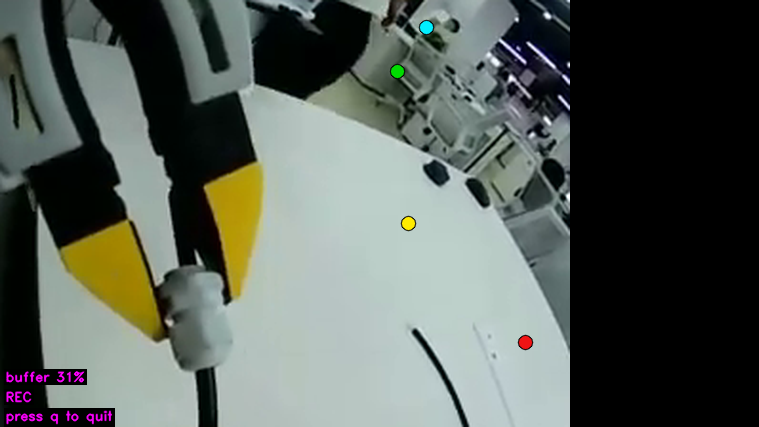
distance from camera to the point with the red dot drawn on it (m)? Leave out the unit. 0.667
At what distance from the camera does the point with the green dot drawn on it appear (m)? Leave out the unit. 4.086
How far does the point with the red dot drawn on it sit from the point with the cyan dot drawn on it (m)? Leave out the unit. 4.754
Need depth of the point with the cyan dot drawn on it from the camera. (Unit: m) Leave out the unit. 4.447
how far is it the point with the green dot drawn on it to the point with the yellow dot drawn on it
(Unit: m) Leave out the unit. 3.937
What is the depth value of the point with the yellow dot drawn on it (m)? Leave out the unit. 0.627
